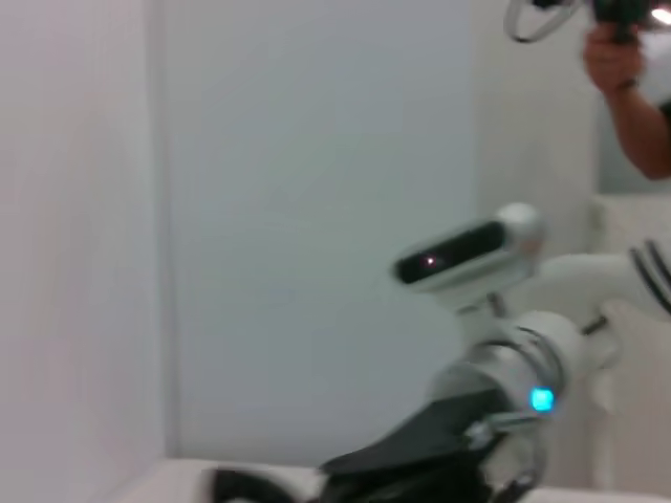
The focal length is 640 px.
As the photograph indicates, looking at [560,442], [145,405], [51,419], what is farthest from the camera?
[560,442]

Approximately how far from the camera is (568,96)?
1692 millimetres

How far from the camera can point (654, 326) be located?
1.654 meters

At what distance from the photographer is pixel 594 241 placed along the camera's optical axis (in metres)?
1.689

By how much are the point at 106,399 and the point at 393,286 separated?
1.156 feet

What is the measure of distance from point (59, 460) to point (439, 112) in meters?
0.562

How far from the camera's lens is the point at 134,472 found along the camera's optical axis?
0.741 m

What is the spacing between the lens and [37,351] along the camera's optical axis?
0.565 meters

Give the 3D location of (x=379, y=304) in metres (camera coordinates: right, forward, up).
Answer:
(0.063, 0.790, -0.062)

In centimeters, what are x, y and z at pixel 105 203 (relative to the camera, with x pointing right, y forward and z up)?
(-23.6, 68.1, 5.4)

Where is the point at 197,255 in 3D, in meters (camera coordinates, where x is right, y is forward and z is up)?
(-0.165, 0.808, -0.001)

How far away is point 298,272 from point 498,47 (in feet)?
3.829

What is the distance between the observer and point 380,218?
0.788 metres

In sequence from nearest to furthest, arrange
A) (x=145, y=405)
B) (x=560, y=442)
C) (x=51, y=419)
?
(x=51, y=419), (x=145, y=405), (x=560, y=442)

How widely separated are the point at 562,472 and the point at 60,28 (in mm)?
1584

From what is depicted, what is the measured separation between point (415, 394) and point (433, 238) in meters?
0.194

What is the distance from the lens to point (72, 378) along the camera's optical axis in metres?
0.619

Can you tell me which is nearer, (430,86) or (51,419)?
(51,419)

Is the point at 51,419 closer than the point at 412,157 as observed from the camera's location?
Yes

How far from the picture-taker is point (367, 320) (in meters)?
0.792

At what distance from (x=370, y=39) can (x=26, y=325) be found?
504mm

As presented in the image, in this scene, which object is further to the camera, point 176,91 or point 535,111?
point 535,111

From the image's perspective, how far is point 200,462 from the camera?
2.577ft
